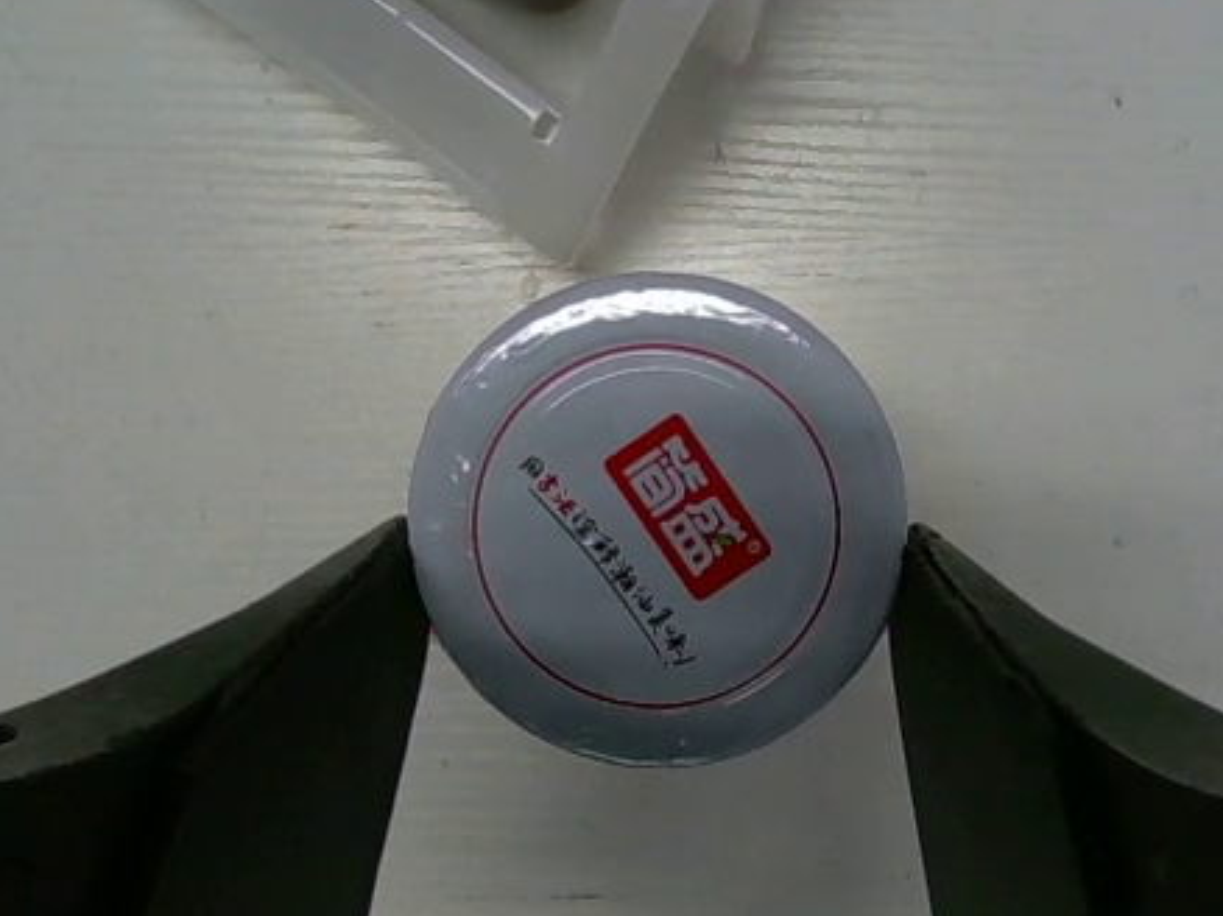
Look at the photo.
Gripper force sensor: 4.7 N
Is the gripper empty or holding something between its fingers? The gripper has a round object between its fingers.
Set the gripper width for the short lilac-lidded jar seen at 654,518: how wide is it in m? 0.060 m
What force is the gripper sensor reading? 4.7 N
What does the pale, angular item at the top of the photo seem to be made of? It seems to be made of translucent plastic.
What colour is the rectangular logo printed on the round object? Red with white characters
